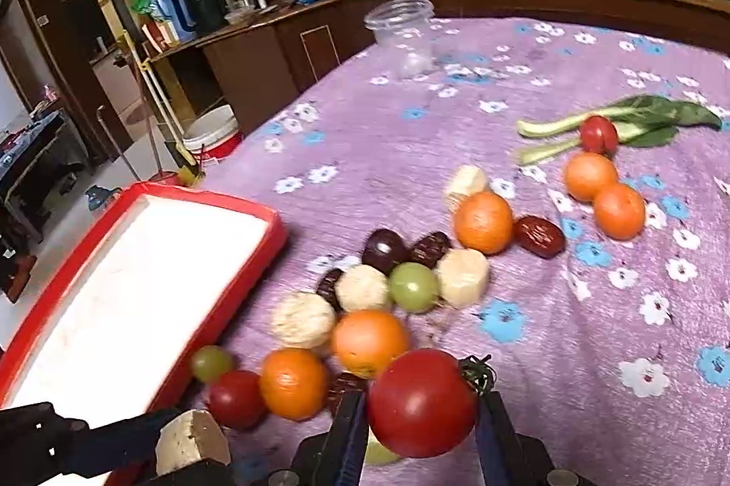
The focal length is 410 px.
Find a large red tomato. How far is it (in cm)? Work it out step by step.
Position in the image: (422, 402)
Edges: (395, 359), (446, 452)
Span in the image = sqrt((446 - 395)**2 + (452 - 359)**2) = 106 px
True span ~ 3.0 cm
Distance = focal length * true span / span in the image = 410 * 3.0 / 106 = 11.6 cm
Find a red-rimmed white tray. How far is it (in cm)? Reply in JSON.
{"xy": [268, 220], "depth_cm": 27.6}
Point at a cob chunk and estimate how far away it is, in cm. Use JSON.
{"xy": [191, 438], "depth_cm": 12.3}
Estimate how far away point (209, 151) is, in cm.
163.2
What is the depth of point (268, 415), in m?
0.204
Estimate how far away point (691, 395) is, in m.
0.165
